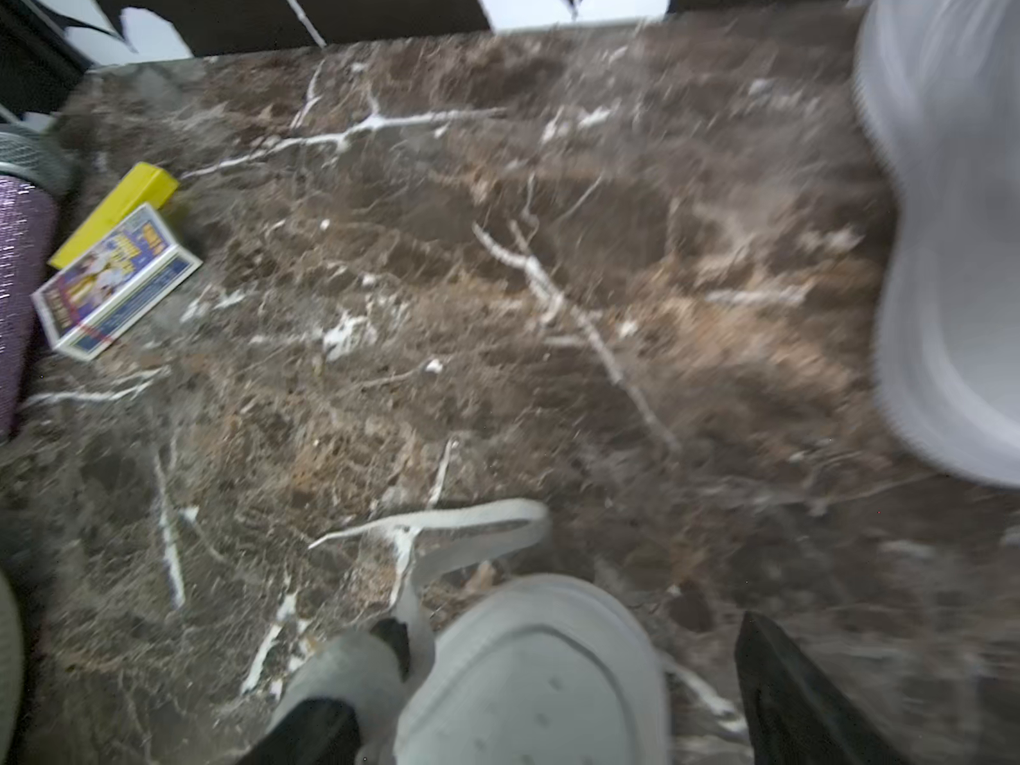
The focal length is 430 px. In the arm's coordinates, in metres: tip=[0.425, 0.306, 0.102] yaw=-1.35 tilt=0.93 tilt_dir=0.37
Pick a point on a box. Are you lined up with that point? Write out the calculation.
Box: pixel (96, 297)
Going straight down, the gripper lands at: (611, 629)
Error right in the image ≈ -0.310 m
Error up in the image ≈ 0.168 m
Image right, in the arm's axes = (cos(yaw), sin(yaw)) = (cos(-1.35), sin(-1.35)) = (0.219, -0.976)
Image up, in the arm's axes = (-sin(yaw), cos(yaw)) = (0.976, 0.219)
Move = error right × image right + error up × image up = -0.310 × (0.219, -0.976) + 0.168 × (0.976, 0.219) = (0.096, 0.339) m
Target = tip + move = (0.425, 0.306) + (0.096, 0.339) = (0.521, 0.645) m
Distance to move = √(0.096² + 0.339²) = 0.352 m
Lined up (within 0.02 m)? 0.352 ≥ 0.02, so no
